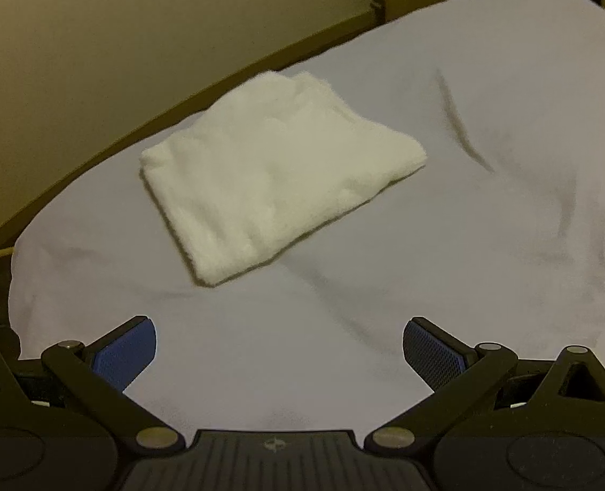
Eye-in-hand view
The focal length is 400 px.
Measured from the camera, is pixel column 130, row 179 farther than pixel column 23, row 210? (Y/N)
N
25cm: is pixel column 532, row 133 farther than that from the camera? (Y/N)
Y
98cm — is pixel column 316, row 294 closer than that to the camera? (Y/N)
Y
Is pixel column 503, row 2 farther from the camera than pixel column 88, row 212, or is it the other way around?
pixel column 503, row 2
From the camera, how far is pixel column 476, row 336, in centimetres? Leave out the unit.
39.6
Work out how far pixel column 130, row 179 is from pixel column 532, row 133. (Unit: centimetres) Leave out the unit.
59.7
